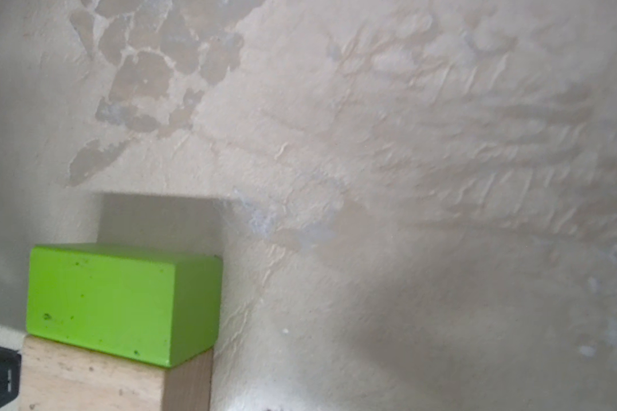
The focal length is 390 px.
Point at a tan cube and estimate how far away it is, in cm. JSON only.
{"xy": [130, 409], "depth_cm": 11.7}
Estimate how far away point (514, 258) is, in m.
0.108
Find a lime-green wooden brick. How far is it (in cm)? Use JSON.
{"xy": [126, 302], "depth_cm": 11.9}
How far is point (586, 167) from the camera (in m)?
0.103
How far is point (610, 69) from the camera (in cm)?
10.1
